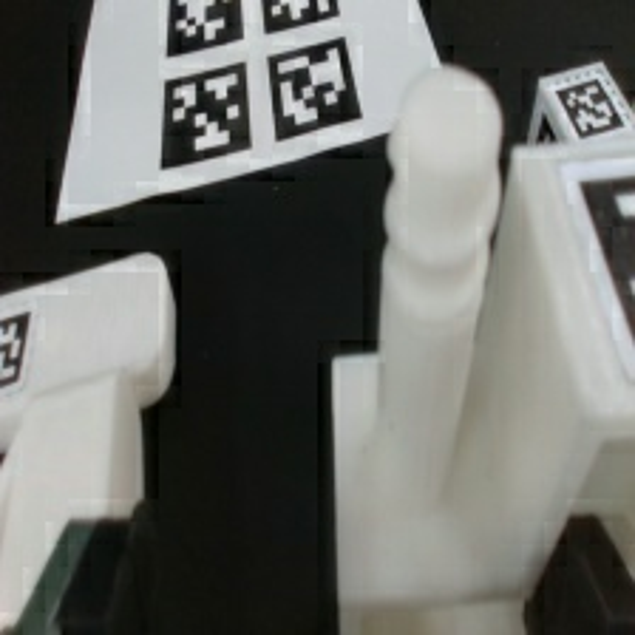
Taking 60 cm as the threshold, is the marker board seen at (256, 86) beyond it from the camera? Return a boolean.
false
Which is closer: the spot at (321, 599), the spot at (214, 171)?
spot at (321, 599)
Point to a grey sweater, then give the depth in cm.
grey sweater not found
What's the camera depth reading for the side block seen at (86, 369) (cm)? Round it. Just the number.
16
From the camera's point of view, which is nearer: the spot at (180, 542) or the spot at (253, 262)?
spot at (180, 542)
